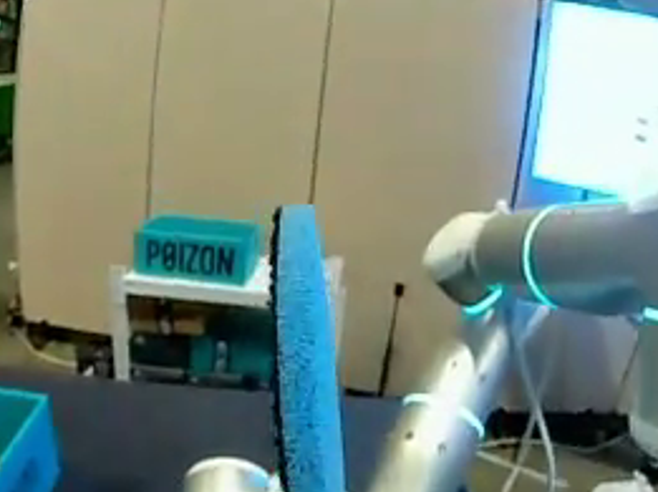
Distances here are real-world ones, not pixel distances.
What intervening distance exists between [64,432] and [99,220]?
1.78 meters

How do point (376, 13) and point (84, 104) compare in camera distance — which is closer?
point (376, 13)

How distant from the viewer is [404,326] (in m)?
2.22

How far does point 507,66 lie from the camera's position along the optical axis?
190.2cm

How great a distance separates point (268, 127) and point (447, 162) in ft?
2.43

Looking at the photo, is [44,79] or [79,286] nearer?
[44,79]

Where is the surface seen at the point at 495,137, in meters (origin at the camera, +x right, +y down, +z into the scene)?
(0.642, -0.434, 1.983)

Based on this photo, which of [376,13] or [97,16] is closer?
[376,13]

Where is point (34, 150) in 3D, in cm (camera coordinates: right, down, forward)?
(-146.4, -52.1, 235.6)

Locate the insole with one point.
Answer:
(298, 432)

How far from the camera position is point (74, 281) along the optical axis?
2.51 meters

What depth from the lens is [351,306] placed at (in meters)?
2.25

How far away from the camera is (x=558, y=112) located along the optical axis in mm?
1726

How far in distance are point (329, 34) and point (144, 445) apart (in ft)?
5.70

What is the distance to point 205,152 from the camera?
7.383ft

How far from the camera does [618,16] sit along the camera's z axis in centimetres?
151.2

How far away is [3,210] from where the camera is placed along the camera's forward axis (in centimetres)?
516.2

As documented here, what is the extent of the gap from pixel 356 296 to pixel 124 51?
1.53m
